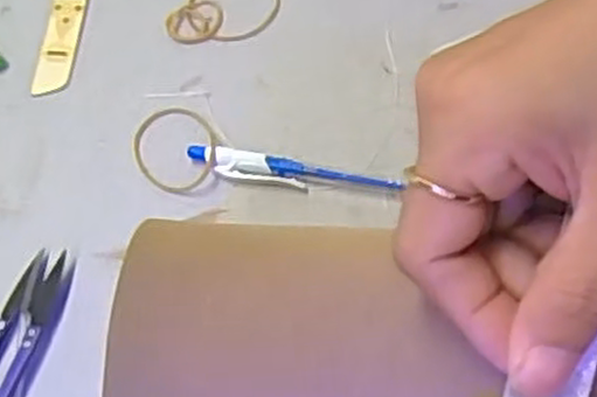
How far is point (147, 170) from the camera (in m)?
0.398
